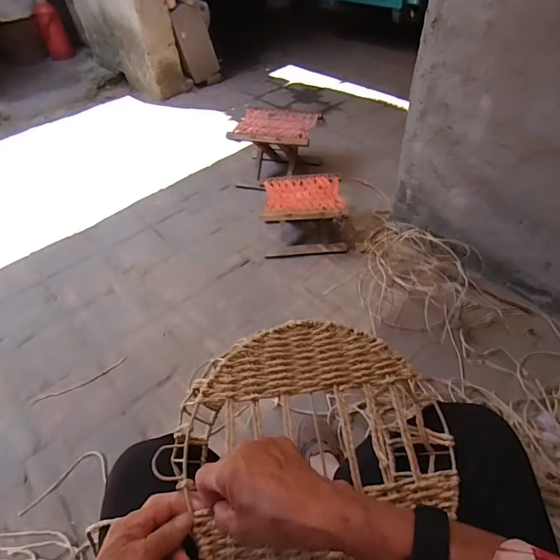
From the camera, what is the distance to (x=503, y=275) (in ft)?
4.074

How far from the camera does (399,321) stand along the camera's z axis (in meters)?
1.174

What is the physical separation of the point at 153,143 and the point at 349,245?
1335mm

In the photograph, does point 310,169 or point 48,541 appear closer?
point 48,541

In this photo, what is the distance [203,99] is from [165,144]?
52.7 centimetres

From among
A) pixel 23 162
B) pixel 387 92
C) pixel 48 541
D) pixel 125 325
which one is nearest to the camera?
pixel 48 541

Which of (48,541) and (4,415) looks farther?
(4,415)

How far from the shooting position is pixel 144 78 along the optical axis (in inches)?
95.02

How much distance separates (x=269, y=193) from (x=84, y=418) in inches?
34.13

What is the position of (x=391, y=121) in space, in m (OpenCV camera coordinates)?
(0.583, -0.825, 2.060)

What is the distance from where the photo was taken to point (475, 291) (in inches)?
49.60

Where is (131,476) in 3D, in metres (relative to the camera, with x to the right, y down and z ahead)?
(-0.164, 0.217, 0.437)

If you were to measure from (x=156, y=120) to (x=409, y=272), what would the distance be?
5.818 feet

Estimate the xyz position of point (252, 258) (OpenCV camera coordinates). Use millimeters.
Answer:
(-99, -75, 1401)

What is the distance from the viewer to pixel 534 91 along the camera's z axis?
0.903 metres

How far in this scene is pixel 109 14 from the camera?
7.661 feet

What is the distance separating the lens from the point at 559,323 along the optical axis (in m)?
1.158

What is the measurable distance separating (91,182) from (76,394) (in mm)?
1295

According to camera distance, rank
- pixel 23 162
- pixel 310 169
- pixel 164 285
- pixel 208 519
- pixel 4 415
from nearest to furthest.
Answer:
pixel 208 519 < pixel 4 415 < pixel 164 285 < pixel 310 169 < pixel 23 162

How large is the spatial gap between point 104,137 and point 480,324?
2097 millimetres

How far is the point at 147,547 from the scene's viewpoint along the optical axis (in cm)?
31.3

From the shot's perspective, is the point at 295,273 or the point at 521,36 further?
the point at 295,273

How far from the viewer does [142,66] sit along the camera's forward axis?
236.6 centimetres
